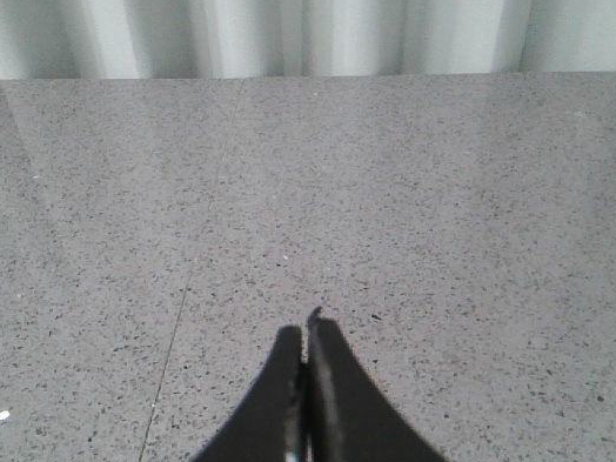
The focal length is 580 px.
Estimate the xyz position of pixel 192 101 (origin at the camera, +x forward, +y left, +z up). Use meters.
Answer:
(0.594, 0.120, 0.134)

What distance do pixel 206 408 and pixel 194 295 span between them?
0.280ft

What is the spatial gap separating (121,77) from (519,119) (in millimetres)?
430

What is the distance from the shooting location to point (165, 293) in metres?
0.379

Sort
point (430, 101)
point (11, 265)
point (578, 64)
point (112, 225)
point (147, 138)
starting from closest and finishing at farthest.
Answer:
point (11, 265) → point (112, 225) → point (147, 138) → point (430, 101) → point (578, 64)

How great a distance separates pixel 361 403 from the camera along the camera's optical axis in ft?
0.274

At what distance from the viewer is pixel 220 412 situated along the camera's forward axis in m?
0.311

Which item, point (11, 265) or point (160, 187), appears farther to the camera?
point (160, 187)

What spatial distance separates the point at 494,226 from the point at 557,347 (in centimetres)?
11.2

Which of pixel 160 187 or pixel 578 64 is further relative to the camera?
pixel 578 64

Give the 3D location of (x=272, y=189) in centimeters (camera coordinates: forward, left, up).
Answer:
(47.0, 2.9, 3.4)

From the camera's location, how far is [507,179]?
0.476m

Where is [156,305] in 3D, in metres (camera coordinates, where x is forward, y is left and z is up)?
(0.371, 0.097, -0.047)

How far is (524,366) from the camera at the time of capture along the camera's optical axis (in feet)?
1.090

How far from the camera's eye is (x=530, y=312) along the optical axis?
14.32 inches

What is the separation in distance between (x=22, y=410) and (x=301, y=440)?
0.932 ft

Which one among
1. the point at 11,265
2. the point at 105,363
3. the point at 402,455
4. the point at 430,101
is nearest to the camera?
the point at 402,455

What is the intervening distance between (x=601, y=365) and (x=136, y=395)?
0.258 m

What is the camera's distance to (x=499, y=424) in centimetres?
30.5

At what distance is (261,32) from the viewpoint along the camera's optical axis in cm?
62.3

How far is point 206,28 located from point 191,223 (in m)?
0.298

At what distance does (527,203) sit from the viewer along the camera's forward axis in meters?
0.450
